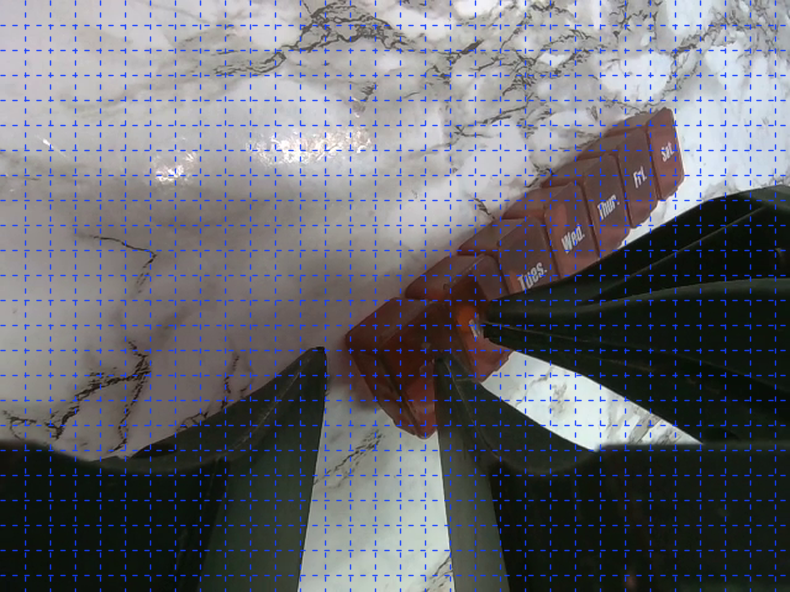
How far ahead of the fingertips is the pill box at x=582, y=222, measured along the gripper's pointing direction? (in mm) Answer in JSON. {"answer_mm": 68}
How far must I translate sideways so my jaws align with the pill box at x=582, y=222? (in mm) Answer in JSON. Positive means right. {"right_mm": 81}
